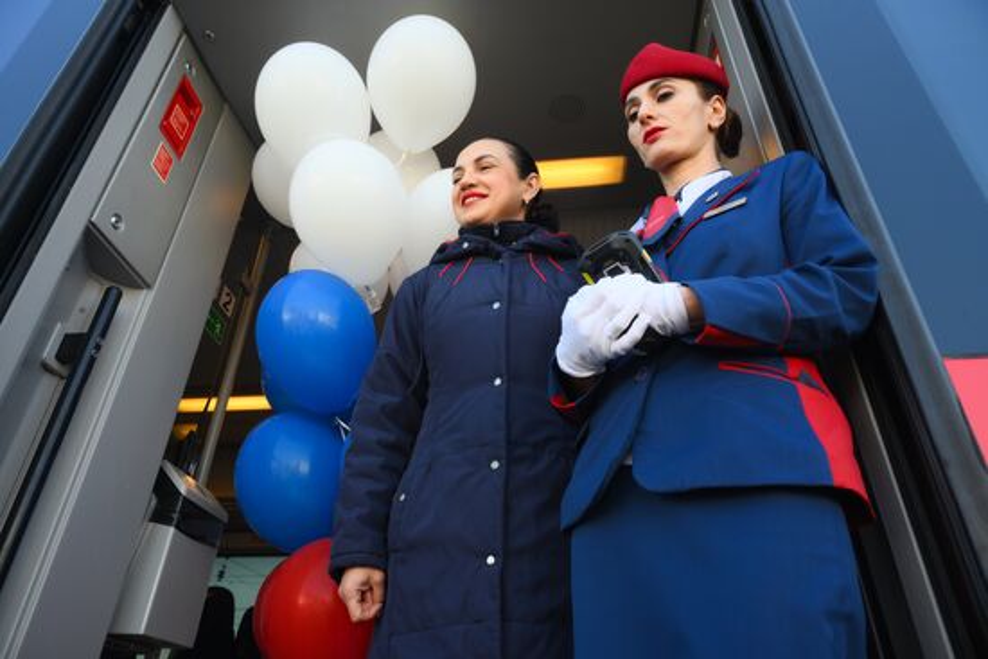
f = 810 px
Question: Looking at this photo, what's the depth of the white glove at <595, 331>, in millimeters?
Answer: I'd say 1076 millimeters.

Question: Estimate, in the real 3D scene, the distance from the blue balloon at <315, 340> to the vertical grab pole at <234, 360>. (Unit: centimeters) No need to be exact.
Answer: Just about 117 centimeters.

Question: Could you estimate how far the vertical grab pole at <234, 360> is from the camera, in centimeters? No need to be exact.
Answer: Somewhere near 273 centimeters.

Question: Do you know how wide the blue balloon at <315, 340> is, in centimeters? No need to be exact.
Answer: 25 centimeters

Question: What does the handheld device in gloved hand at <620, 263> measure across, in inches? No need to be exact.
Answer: About 4 inches, judging by the image.

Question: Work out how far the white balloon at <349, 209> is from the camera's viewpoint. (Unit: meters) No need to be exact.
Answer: Close to 1.76 meters.

